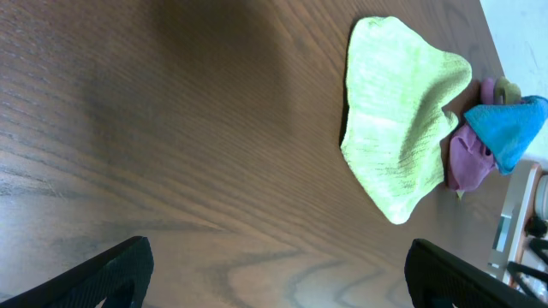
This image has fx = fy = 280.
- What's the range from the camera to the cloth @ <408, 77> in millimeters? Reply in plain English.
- The range from the camera to the cloth @ <408, 77> is 385 millimeters.
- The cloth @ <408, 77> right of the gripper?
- Yes
